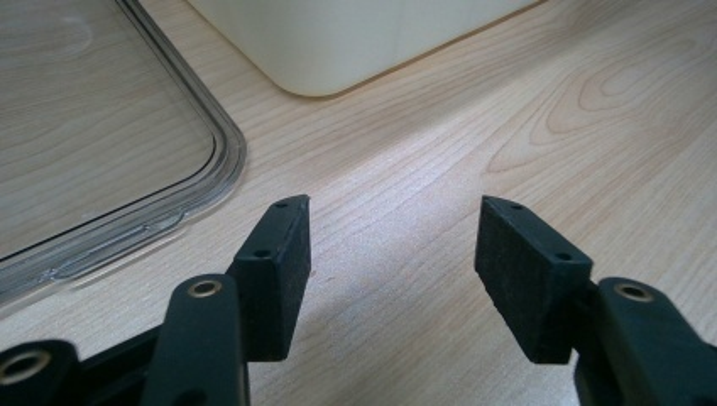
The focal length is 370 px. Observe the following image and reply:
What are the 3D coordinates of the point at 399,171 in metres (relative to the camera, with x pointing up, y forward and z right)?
(0.013, 0.156, 0.018)

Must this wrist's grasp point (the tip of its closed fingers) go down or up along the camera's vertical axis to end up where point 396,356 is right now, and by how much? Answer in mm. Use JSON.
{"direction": "down", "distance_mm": 40}

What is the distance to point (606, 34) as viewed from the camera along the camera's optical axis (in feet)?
0.780

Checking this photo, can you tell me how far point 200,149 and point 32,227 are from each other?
0.063 m

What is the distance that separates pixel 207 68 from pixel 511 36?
0.600 ft

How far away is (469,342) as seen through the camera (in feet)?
0.378

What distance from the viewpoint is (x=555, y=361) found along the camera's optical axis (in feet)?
0.237

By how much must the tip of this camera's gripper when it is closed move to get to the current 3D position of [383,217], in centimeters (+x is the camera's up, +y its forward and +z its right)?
(0.1, 3.0, -0.1)

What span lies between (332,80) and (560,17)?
0.600 ft

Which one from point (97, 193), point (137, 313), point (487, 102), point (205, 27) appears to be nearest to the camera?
point (137, 313)

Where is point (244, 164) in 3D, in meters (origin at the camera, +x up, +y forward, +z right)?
(0.016, 0.153, -0.047)

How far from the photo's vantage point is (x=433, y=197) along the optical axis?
150mm

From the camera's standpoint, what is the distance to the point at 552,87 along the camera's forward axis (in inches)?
7.84

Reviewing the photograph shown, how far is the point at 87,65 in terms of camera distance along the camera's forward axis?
184mm

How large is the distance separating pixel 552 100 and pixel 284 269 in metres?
0.181

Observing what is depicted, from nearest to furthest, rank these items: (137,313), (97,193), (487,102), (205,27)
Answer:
(137,313) < (97,193) < (487,102) < (205,27)

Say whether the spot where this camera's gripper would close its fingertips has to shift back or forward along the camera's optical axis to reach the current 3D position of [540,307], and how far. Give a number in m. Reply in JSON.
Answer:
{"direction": "back", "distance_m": 0.042}

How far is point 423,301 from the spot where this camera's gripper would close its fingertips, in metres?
0.031

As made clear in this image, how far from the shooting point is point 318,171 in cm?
15.4

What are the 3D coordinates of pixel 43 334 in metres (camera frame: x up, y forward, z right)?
(-0.040, 0.110, -0.095)

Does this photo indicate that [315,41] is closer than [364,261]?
No

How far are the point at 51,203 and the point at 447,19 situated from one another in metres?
0.197

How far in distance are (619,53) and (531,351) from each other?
0.763 ft

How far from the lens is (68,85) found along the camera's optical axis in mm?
174

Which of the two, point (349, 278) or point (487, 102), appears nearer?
point (349, 278)

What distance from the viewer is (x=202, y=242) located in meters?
0.131

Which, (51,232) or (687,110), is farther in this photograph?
(687,110)
